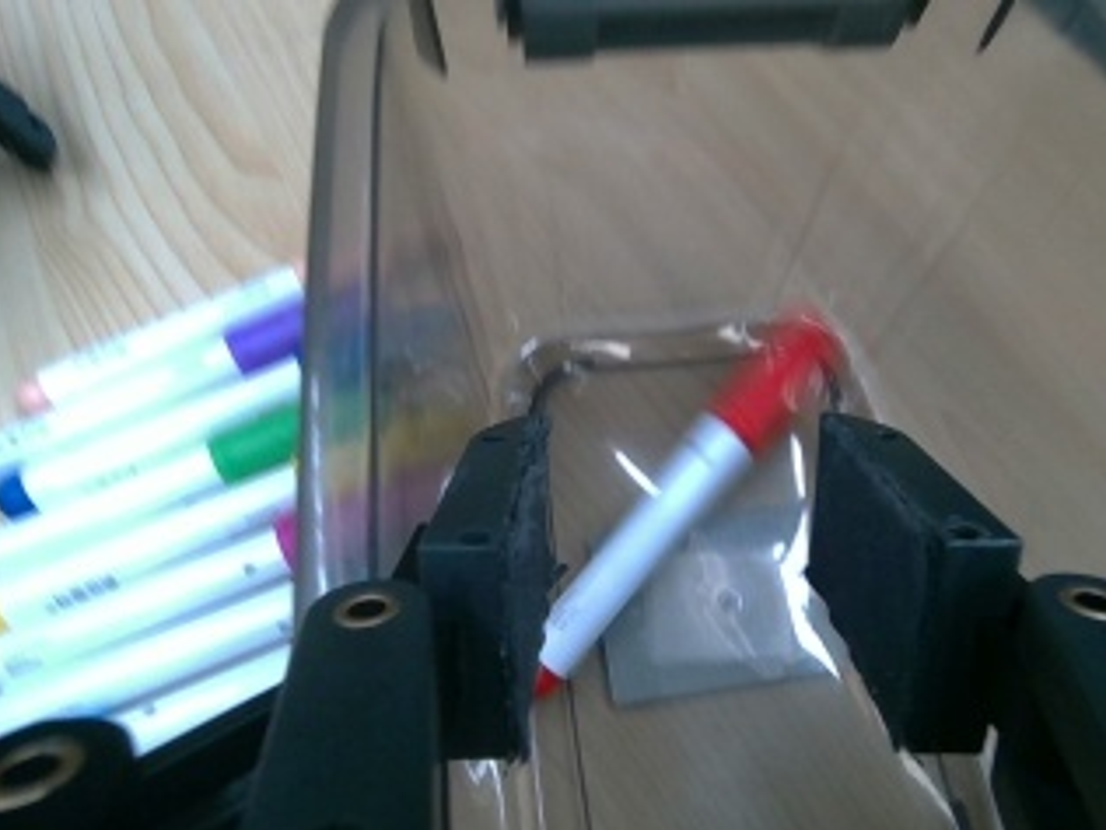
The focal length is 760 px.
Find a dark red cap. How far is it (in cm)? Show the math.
Position in the image: (757, 404)
Endpoints: (754, 356), (802, 397)
Size in pixels = √((802 − 754)² + (397 − 356)²) = 63 px
Actual size ≈ 2.1 cm
Depth = focal length × actual size ÷ size in pixels = 760 × 2.1 ÷ 63 = 25.3 cm
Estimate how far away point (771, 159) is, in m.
0.278
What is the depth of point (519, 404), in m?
0.247
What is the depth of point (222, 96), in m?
0.298
